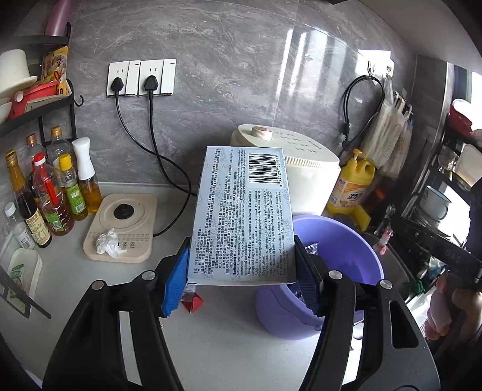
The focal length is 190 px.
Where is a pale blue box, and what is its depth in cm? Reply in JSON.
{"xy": [241, 217], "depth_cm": 10.5}
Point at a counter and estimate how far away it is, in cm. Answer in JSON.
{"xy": [226, 345], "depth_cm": 22.8}
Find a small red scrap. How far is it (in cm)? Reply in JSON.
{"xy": [192, 300], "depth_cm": 26.5}
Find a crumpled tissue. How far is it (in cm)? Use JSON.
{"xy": [110, 244], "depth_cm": 29.2}
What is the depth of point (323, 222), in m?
0.296
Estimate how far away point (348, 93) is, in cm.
42.1
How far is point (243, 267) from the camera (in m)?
0.093
